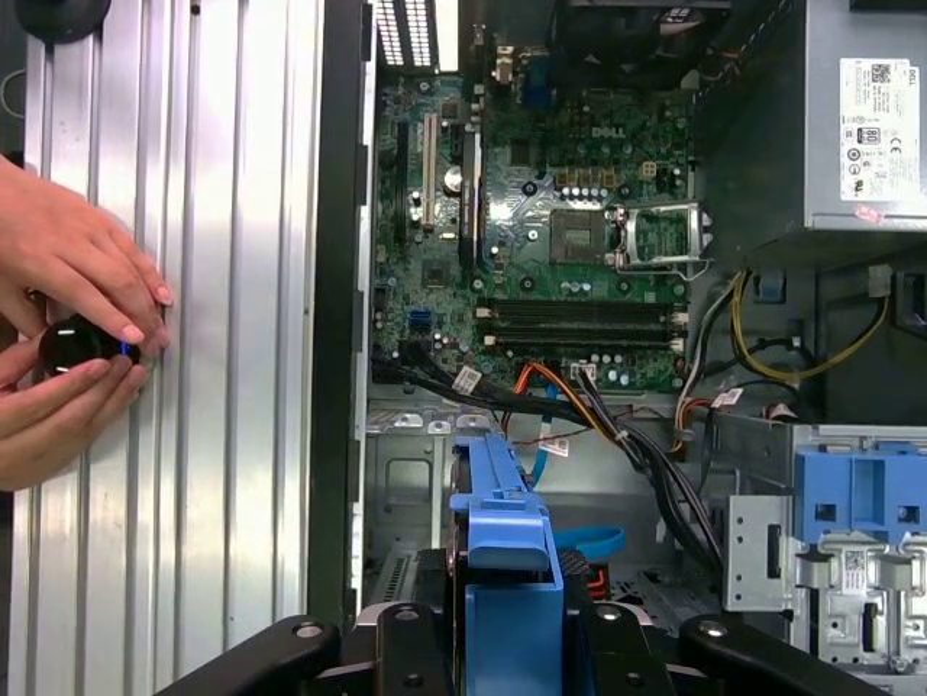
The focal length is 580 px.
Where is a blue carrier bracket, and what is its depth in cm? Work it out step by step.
Position in the image: (513, 593)
Edges: (466, 569), (557, 562)
Span in pixels = √((557 - 466)² + (569 - 562)²) = 91 px
True span ≈ 2.1 cm
Depth = focal length × true span / span in pixels = 580 × 2.1 / 91 = 13.4 cm
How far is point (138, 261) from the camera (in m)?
0.450
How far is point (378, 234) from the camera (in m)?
0.446
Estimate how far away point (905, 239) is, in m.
0.322
